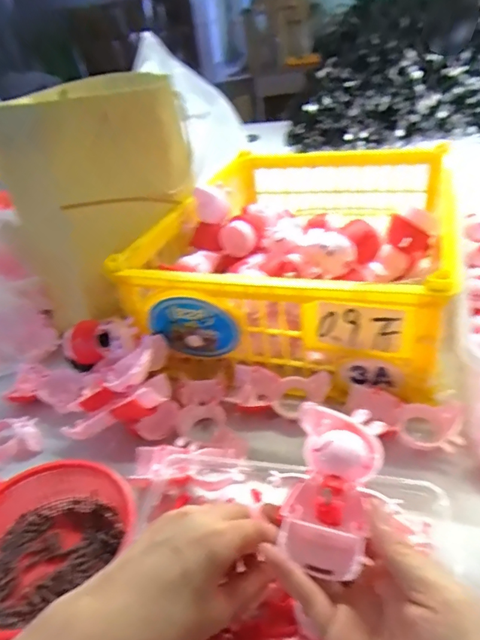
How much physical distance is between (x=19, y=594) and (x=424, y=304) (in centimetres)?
39.9

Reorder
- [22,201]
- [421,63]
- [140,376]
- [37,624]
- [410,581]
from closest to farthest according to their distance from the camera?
1. [410,581]
2. [37,624]
3. [140,376]
4. [22,201]
5. [421,63]

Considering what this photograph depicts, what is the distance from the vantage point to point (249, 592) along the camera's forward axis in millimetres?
300

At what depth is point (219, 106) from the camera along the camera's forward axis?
1.135m

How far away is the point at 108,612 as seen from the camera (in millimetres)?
259

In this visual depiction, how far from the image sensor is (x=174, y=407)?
481mm

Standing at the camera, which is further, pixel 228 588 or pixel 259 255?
pixel 259 255

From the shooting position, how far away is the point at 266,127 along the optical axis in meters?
1.653

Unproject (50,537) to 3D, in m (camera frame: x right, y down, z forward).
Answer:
(-0.158, 0.182, 0.396)

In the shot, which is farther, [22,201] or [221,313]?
[22,201]

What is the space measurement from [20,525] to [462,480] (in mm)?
386

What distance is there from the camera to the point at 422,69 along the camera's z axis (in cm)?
123.2

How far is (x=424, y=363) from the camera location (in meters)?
0.446

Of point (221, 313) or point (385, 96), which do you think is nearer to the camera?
point (221, 313)

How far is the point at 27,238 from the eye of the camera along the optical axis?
0.594 metres

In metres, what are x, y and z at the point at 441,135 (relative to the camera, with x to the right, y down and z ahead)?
(0.535, -0.489, 1.253)

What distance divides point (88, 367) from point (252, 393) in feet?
0.694

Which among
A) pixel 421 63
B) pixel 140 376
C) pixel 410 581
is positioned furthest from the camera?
pixel 421 63

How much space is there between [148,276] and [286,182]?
0.446m

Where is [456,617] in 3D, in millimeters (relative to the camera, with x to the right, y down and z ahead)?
(97, 134, 213)

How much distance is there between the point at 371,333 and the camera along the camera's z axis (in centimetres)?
44.5

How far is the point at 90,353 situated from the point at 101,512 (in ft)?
0.657
